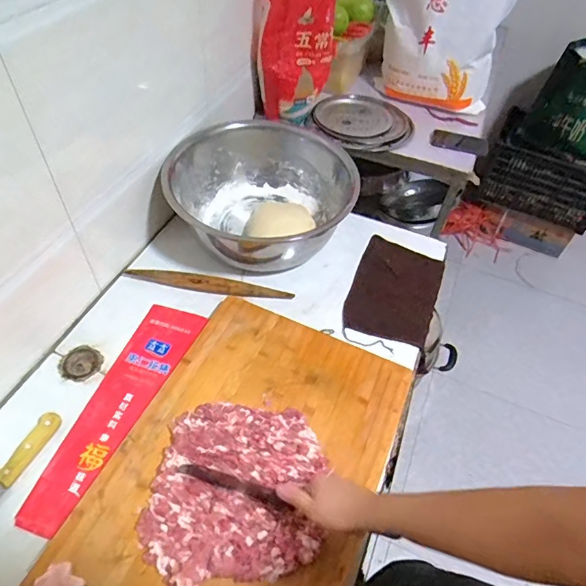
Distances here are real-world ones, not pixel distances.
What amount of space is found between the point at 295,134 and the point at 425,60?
1.633 ft

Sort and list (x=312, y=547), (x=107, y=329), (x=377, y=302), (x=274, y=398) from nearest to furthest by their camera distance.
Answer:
1. (x=312, y=547)
2. (x=274, y=398)
3. (x=107, y=329)
4. (x=377, y=302)

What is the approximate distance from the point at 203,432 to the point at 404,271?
1.775 feet

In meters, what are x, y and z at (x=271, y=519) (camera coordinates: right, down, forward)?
(-0.029, 0.304, 0.604)

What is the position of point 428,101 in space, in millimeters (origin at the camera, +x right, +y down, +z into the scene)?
(394, -558, 1305)

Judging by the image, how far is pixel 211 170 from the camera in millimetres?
1046

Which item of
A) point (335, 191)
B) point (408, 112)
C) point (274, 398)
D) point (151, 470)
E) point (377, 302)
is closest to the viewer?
point (151, 470)

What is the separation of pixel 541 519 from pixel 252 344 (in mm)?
503

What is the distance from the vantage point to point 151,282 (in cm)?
88.4

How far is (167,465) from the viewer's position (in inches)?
24.98

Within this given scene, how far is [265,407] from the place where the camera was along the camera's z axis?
2.372 ft

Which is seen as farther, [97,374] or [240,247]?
[240,247]

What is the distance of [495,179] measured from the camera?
190.2 cm

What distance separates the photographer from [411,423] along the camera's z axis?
4.876 ft

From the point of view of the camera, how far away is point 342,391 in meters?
0.748

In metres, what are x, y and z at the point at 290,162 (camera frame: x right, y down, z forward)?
(-0.006, -0.316, 1.085)

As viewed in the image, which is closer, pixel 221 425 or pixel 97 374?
pixel 221 425

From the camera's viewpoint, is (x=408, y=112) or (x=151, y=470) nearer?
(x=151, y=470)

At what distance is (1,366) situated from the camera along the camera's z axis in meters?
0.777

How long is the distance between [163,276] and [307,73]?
2.208 ft

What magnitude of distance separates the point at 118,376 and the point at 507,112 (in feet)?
5.698

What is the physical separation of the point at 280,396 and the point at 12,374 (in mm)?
476

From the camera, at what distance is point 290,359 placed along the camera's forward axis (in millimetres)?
768
